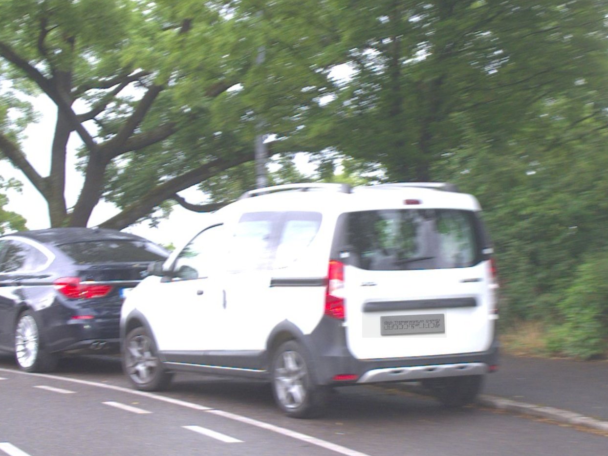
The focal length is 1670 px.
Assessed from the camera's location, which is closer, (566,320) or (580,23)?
(566,320)

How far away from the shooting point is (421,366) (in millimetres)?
12759

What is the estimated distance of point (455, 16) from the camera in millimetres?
20704

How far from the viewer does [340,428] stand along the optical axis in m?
12.7

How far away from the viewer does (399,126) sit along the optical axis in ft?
68.9

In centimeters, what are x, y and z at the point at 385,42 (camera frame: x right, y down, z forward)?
(98, -221, 2020)

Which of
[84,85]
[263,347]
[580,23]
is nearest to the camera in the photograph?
[263,347]

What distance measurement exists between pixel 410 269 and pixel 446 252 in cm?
32

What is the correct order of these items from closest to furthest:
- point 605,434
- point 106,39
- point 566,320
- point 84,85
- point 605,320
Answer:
1. point 605,434
2. point 605,320
3. point 566,320
4. point 106,39
5. point 84,85

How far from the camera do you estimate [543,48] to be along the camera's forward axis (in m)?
20.6

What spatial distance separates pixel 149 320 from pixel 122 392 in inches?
41.2

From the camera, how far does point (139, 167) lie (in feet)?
119

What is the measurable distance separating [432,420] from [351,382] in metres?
1.02

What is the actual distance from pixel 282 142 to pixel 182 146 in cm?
858

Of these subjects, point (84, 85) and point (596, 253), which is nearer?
point (596, 253)

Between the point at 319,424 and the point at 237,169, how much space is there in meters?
17.9

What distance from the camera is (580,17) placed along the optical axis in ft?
75.3

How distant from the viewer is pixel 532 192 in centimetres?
1999

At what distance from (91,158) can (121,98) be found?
2987 mm

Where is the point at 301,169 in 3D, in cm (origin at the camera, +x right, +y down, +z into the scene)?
(-5, -103, 2971)

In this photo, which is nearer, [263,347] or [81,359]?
[263,347]

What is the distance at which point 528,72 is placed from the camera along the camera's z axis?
69.0 ft

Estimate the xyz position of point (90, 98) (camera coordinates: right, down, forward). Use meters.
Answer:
(-4.20, -2.53, 32.83)
